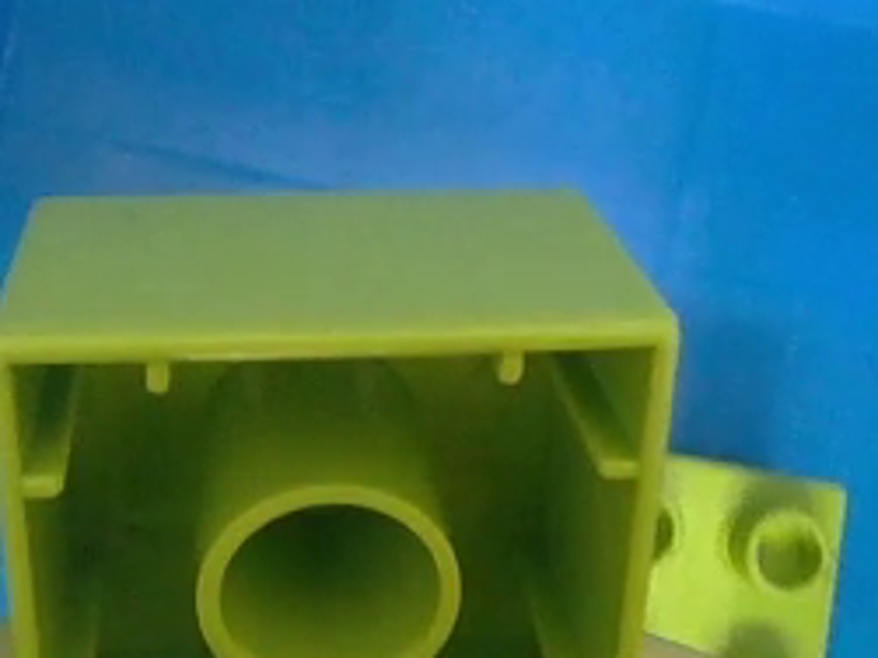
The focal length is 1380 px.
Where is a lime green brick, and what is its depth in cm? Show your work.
Location: (330, 449)
Edges: (12, 614), (638, 614)
Size in pixels = 638 - 12 = 626 px
True size ≈ 2.8 cm
Depth = focal length * true size / size in pixels = 1380 * 2.8 / 626 = 6.2 cm
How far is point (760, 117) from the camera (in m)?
0.163
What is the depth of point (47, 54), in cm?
15.9
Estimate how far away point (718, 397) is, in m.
0.162
